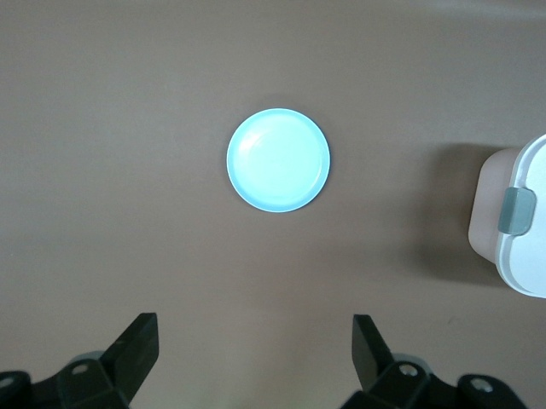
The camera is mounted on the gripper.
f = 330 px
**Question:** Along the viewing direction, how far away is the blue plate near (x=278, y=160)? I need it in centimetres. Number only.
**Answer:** 60.4

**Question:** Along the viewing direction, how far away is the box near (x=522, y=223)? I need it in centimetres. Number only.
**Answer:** 44.9

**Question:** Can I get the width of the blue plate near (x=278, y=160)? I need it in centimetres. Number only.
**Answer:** 18.7

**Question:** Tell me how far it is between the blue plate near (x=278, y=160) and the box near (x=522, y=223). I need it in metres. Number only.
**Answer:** 0.383

